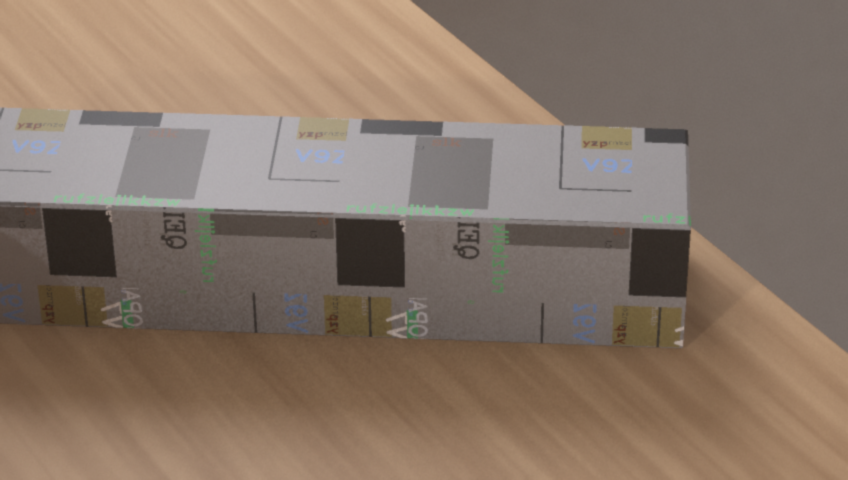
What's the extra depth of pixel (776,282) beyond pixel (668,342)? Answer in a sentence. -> Relative to pixel (668,342), pixel (776,282) is further back by 136.2 cm.
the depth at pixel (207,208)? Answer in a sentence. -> In this image, the depth of pixel (207,208) is roughly 58.9 cm.
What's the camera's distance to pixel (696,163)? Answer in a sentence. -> Measured from the camera, pixel (696,163) is 209.1 cm away.
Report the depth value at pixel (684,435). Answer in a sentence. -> The scene depth at pixel (684,435) is 58.0 cm.
